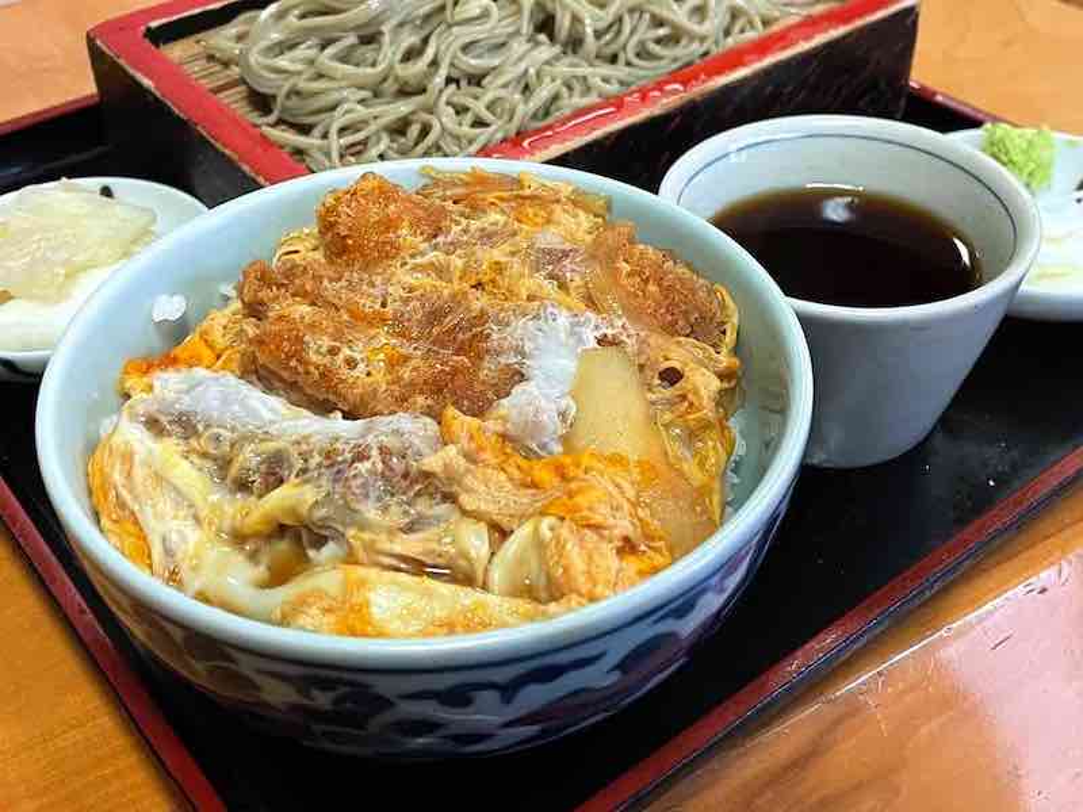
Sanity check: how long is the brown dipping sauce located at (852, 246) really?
7.2 centimetres.
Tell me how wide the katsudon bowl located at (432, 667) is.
13.7 centimetres.
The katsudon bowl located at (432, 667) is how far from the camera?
29.3 centimetres.
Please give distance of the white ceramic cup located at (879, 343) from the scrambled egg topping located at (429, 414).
11.4 centimetres.
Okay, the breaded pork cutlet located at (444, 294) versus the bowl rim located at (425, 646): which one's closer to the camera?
The bowl rim.
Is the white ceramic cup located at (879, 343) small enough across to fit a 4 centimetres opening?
No.
